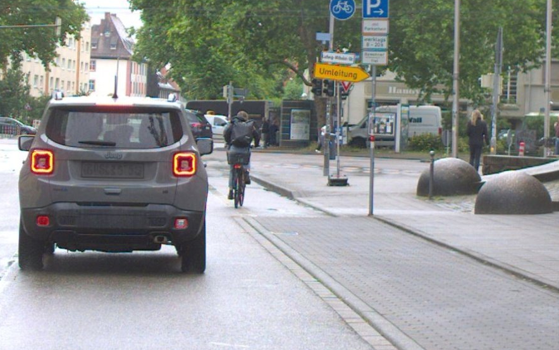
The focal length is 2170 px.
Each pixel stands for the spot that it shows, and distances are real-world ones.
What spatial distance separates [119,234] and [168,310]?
3.33m

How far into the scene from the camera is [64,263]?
2028cm

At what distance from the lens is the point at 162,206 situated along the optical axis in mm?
19742

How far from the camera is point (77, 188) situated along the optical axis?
775 inches

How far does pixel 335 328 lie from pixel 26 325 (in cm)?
217

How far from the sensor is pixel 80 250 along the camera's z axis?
20.7 m

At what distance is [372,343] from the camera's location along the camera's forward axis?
1437 centimetres

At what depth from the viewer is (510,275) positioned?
2162cm

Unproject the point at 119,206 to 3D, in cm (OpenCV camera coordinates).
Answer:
(-146, 29, 1971)

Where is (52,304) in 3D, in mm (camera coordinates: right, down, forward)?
(-1767, 995, 16799)

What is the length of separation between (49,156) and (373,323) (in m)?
5.00

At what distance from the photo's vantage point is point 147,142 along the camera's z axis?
1974 centimetres

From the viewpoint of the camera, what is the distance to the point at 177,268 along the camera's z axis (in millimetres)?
20945

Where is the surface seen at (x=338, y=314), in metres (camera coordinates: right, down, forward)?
(0.45, 1.07, 16.79)

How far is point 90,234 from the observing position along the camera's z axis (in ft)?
64.7
